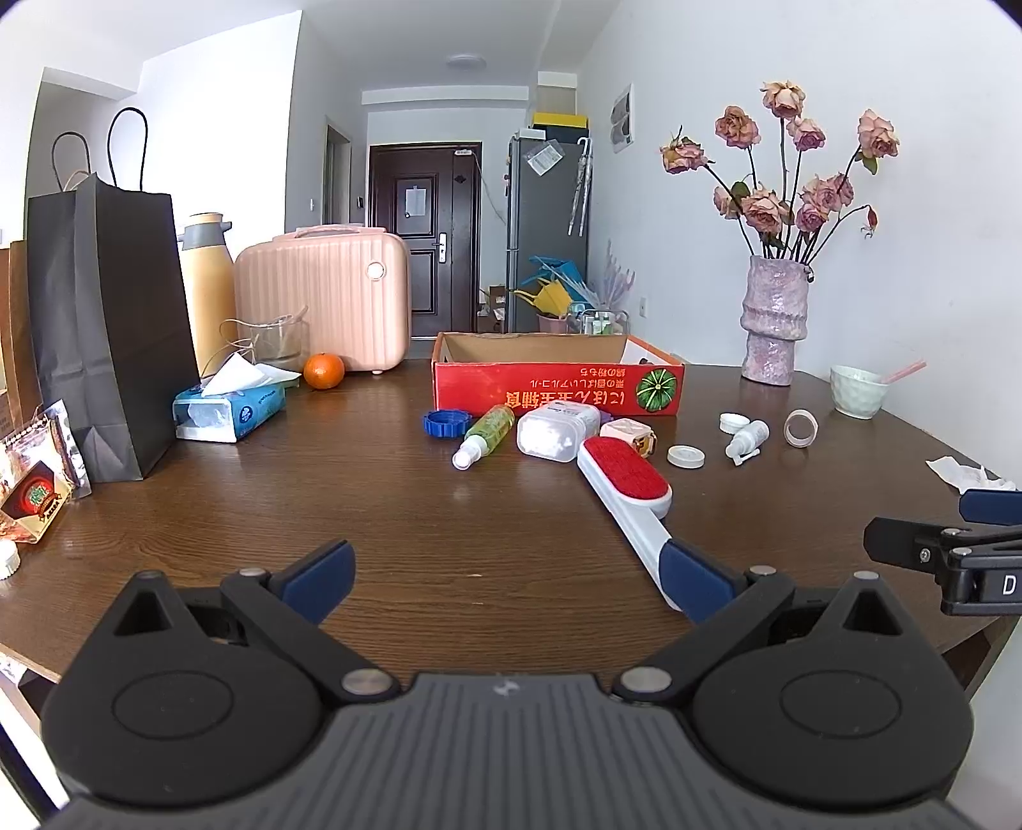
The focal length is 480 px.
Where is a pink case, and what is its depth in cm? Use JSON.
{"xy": [349, 272], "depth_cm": 70.2}
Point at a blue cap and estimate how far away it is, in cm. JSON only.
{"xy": [445, 422], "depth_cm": 55.5}
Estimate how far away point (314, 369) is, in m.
0.677
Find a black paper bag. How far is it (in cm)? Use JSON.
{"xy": [108, 309], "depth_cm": 33.6}
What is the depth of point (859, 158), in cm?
54.8
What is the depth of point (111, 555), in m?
0.275
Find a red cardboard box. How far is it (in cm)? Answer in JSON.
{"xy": [615, 373], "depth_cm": 58.6}
